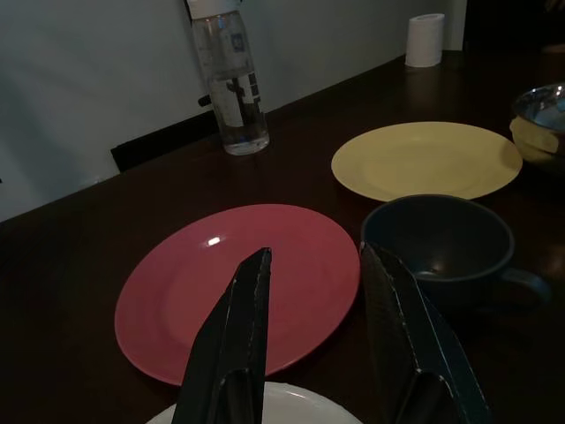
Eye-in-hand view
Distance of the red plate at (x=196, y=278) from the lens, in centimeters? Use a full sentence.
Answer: The camera sees the red plate at (x=196, y=278) at a depth of 31.7 cm.
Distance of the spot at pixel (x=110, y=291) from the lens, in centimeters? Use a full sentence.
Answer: The camera sees the spot at pixel (x=110, y=291) at a depth of 32.4 cm.
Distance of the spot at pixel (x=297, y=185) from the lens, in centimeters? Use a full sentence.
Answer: The camera sees the spot at pixel (x=297, y=185) at a depth of 43.3 cm.
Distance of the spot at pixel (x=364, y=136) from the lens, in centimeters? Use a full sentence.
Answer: The camera sees the spot at pixel (x=364, y=136) at a depth of 48.8 cm.
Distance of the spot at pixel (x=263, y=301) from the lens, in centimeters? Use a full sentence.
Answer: The camera sees the spot at pixel (x=263, y=301) at a depth of 8.4 cm.
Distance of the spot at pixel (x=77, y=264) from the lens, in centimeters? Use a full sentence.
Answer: The camera sees the spot at pixel (x=77, y=264) at a depth of 37.0 cm.
